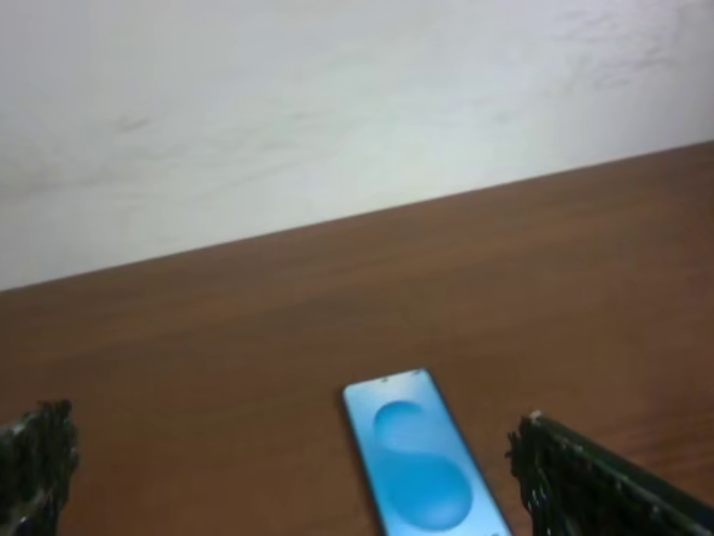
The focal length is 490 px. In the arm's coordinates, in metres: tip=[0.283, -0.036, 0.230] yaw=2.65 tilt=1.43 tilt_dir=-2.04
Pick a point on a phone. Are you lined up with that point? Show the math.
Phone: pixel (429, 486)
Spot straight below the gripper: below the image
Offset right in the image ≈ 0.055 m
Offset up in the image ≈ 0.127 m
Image right, in the arm's axes = (cos(yaw), sin(yaw)) = (cos(2.65), sin(2.65)) = (-0.882, 0.472)
Image up, in the arm's axes = (-sin(yaw), cos(yaw)) = (-0.472, -0.882)
Move = offset right · image right + offset up · image up = 0.055 · (-0.882, 0.472) + 0.127 · (-0.472, -0.882) = (-0.108, -0.086) m
Goal = tip + move = (0.283, -0.036) + (-0.108, -0.086) = (0.175, -0.122) m
Length of the move = √((-0.108)² + (-0.086)²) = 0.138 m
Lined up (within 0.02 m)? 0.138 ≥ 0.02, so no
